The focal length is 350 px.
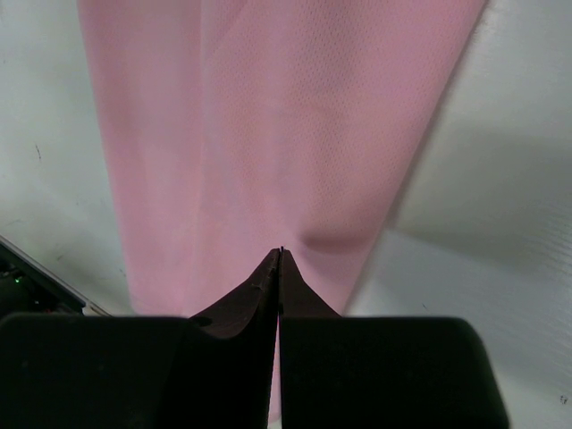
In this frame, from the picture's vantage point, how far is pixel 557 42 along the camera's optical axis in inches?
3.91

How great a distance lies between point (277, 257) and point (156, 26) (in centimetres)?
12.6

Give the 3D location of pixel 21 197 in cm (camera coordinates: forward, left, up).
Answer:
(33.6, 26.4, 1.4)

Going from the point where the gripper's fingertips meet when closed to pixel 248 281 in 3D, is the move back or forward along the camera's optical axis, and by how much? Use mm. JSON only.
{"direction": "back", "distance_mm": 42}

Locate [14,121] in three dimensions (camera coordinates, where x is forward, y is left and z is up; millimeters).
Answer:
(277, 223, 72)

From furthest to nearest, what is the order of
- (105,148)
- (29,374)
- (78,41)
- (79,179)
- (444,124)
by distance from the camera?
(79,179) → (105,148) → (78,41) → (444,124) → (29,374)

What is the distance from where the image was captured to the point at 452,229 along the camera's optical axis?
5.47 inches

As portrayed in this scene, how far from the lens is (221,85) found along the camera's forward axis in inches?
6.21

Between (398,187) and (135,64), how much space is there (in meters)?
0.149

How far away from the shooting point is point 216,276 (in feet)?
0.742

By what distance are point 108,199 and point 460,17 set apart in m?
0.247

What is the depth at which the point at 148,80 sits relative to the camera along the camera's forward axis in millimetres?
184

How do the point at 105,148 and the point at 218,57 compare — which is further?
the point at 105,148

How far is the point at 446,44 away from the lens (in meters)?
0.111

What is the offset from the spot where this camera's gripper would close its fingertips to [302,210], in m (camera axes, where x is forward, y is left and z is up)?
(0.014, -0.010, 0.020)

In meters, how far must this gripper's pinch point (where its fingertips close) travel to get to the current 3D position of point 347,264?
0.039

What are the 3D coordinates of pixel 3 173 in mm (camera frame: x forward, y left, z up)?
(334, 280, 37)

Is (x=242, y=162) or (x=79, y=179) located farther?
(x=79, y=179)

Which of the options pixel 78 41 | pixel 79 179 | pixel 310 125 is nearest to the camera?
pixel 310 125

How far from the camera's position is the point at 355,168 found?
143mm

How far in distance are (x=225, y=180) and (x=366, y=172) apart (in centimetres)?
7.7

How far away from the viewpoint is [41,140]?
26.9cm

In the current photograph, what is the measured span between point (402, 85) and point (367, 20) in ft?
0.081

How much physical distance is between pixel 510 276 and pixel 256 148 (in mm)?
120

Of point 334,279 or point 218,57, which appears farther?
point 334,279

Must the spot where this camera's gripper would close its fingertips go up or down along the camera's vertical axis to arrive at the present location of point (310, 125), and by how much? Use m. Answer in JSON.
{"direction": "up", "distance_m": 0.054}

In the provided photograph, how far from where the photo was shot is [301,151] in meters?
0.151
